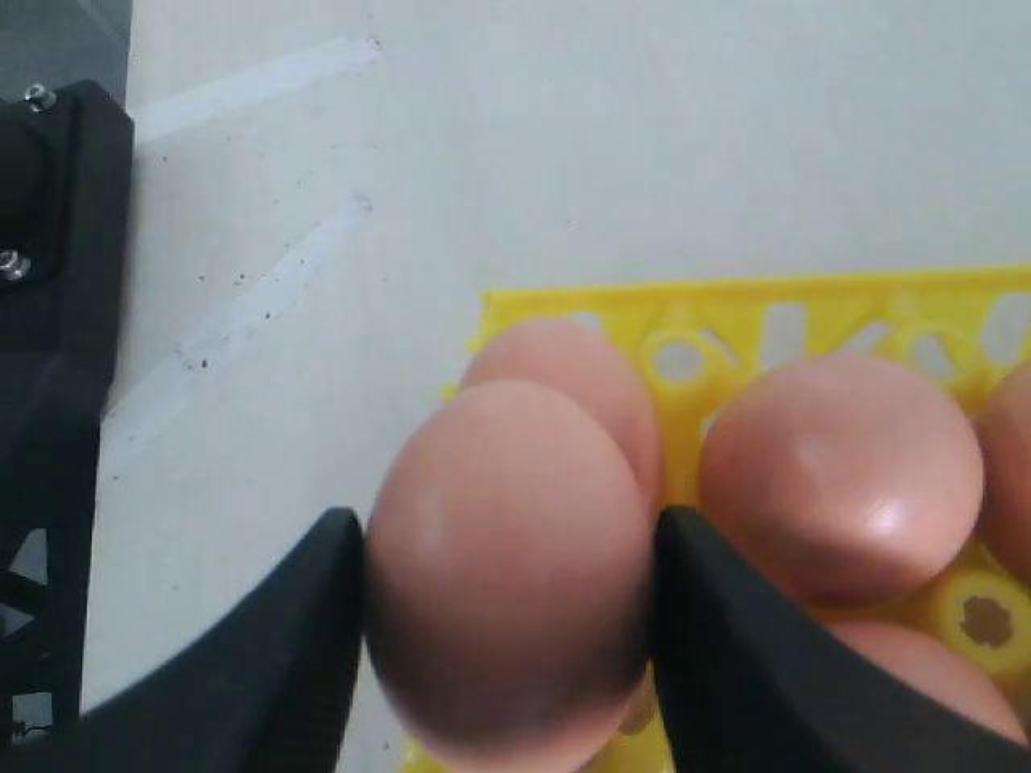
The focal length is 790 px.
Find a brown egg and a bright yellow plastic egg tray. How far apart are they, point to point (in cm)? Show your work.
Brown egg: at (509, 551), depth ≈ 9.7 cm
Bright yellow plastic egg tray: at (770, 326), depth ≈ 20.9 cm
Offset across the image ≈ 7.5 cm
Depth offset = 20.9 - 9.7 = 11.2 cm
Total distance = sqrt(offset across the image^2 + depth offset^2) = sqrt(7.5^2 + 11.2^2) = 13.5 cm
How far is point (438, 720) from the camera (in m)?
0.100
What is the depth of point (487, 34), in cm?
29.0
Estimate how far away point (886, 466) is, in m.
0.120
